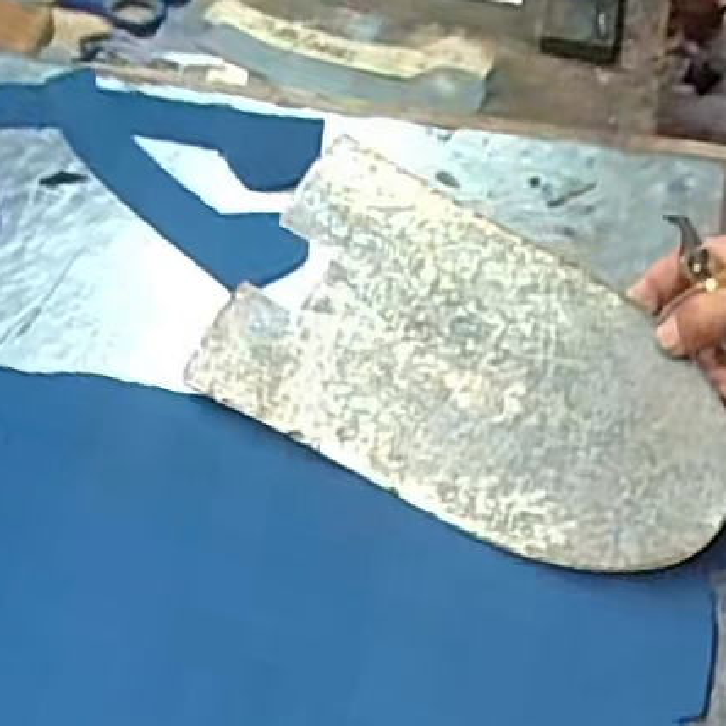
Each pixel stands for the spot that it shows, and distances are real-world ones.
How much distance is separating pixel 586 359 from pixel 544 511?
77 mm

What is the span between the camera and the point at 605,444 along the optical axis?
1.640ft

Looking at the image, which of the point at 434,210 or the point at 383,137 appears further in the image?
the point at 383,137

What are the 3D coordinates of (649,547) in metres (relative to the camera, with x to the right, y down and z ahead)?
(0.130, 0.084, 0.481)

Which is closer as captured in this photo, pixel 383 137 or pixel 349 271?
pixel 349 271

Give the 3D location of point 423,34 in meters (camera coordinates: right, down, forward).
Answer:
(0.044, -0.235, 0.777)

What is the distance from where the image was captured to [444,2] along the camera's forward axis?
2.646 feet

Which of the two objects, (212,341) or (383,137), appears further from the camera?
(383,137)

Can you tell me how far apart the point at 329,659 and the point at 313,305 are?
175mm

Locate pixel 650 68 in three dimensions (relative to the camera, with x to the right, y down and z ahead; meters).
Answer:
(0.205, -0.209, 0.763)

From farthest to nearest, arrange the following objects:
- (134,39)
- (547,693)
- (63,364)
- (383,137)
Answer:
(134,39) > (383,137) > (63,364) > (547,693)

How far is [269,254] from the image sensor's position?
619 mm

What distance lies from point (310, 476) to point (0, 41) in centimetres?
44.3

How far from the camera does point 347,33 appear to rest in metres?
0.777

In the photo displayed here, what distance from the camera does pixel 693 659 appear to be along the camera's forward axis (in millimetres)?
460

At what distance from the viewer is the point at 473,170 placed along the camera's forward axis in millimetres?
656

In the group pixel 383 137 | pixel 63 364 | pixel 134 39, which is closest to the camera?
pixel 63 364

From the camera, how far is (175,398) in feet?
1.801

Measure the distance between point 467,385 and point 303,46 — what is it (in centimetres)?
35.5

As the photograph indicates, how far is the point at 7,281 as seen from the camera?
616 millimetres

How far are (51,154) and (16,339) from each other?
0.481ft

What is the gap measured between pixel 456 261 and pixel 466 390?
6.7 cm

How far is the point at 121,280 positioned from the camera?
61.3 cm
